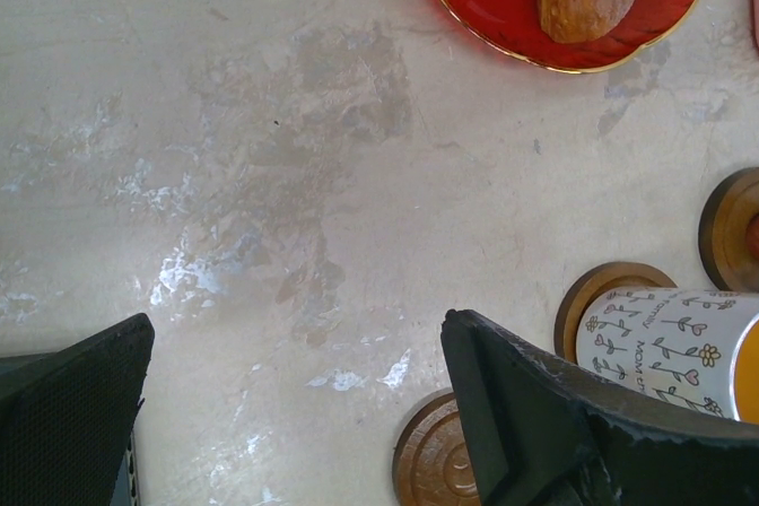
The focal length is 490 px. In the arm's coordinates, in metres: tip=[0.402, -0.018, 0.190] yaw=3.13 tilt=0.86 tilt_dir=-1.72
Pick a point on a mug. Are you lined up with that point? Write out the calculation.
Mug: at (701, 348)
Spot straight below the gripper: (275, 282)
Offset right in the image ≈ 0.216 m
Offset up in the image ≈ -0.028 m
Image right, in the arm's axes = (cos(yaw), sin(yaw)) = (cos(3.13), sin(3.13)) = (-1.000, 0.012)
Image up, in the arm's axes = (-sin(yaw), cos(yaw)) = (-0.012, -1.000)
Move = offset right * image right + offset up * image up = 0.216 * (-1.000, 0.012) + (-0.028) * (-0.012, -1.000) = (-0.216, 0.031) m
Goal = tip + move = (0.402, -0.018) + (-0.216, 0.031) = (0.186, 0.013) m
Distance to move = sqrt((-0.216)^2 + 0.031^2) = 0.218 m
Lined up (within 0.02 m)? 0.218 >= 0.02, so no
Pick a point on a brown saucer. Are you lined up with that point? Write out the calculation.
Brown saucer: at (755, 189)
Spot straight below the gripper: (275, 282)
Offset right in the image ≈ 0.369 m
Offset up in the image ≈ 0.070 m
Image right, in the arm's axes = (cos(yaw), sin(yaw)) = (cos(3.13), sin(3.13)) = (-1.000, 0.012)
Image up, in the arm's axes = (-sin(yaw), cos(yaw)) = (-0.012, -1.000)
Move = offset right * image right + offset up * image up = 0.369 * (-1.000, 0.012) + 0.070 * (-0.012, -1.000) = (-0.370, -0.066) m
Goal = tip + move = (0.402, -0.018) + (-0.370, -0.066) = (0.032, -0.084) m
Distance to move = sqrt((-0.370)^2 + (-0.066)^2) = 0.376 m
Lined up (within 0.02 m)? 0.376 >= 0.02, so no
